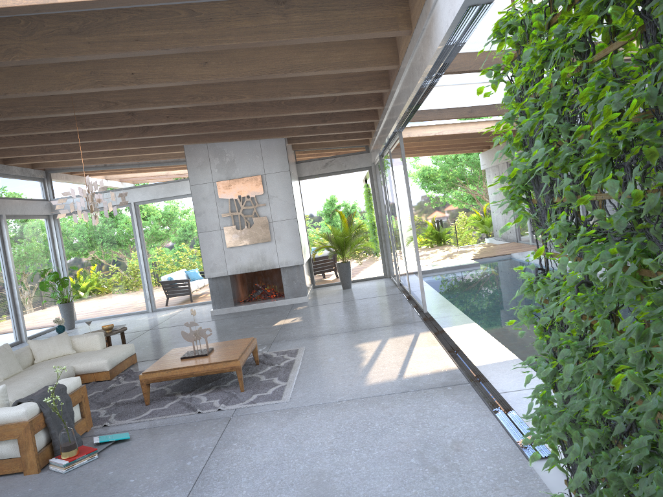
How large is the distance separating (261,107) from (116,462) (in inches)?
220

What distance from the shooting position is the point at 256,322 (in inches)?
397

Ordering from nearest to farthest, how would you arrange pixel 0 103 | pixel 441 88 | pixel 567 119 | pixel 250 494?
pixel 567 119
pixel 250 494
pixel 0 103
pixel 441 88

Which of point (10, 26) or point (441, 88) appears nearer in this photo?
point (10, 26)

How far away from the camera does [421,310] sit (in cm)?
882

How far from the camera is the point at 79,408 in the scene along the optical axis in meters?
5.31

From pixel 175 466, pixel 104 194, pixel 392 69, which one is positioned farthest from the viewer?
pixel 104 194

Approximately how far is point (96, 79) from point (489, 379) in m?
5.09

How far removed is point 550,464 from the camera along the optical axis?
8.11 feet

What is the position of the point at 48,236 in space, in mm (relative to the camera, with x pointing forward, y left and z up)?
(13729, 6758, 286)

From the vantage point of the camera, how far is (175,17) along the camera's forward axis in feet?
16.5

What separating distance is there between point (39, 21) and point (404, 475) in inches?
188

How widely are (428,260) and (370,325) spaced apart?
26.4 feet

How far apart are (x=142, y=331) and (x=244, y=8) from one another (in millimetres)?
7606

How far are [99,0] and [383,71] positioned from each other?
13.6ft

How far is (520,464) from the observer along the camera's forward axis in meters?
3.46

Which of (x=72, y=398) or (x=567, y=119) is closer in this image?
(x=567, y=119)

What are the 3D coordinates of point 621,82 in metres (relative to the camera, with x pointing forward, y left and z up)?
(1.61, -0.81, 0.46)

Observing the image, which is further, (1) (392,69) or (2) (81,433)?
(1) (392,69)

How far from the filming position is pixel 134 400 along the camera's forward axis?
606 centimetres

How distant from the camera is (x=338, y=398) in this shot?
5.21 m

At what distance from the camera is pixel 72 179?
13.8 m

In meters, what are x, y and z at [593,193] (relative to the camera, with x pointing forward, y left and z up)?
(1.72, -0.78, 0.16)
